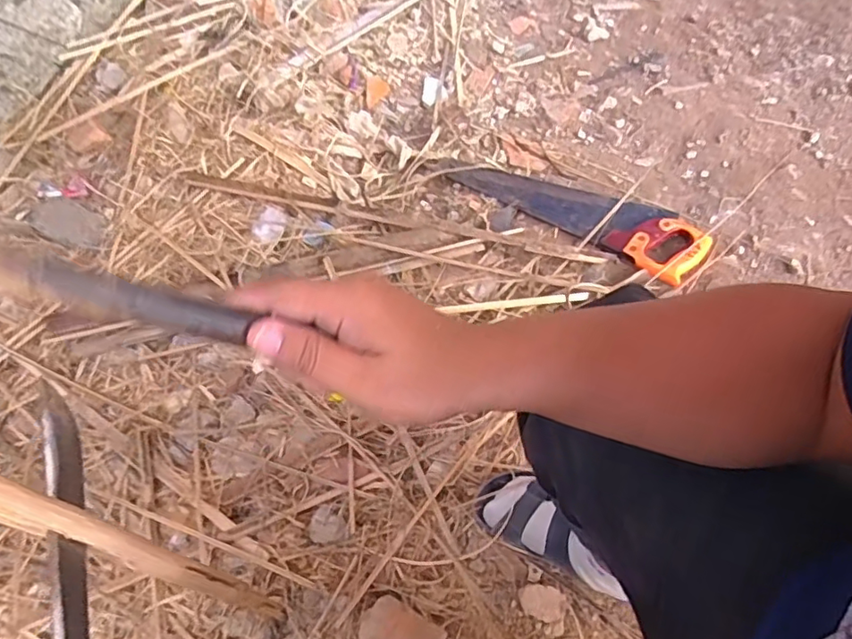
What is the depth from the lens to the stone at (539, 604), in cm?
74.1
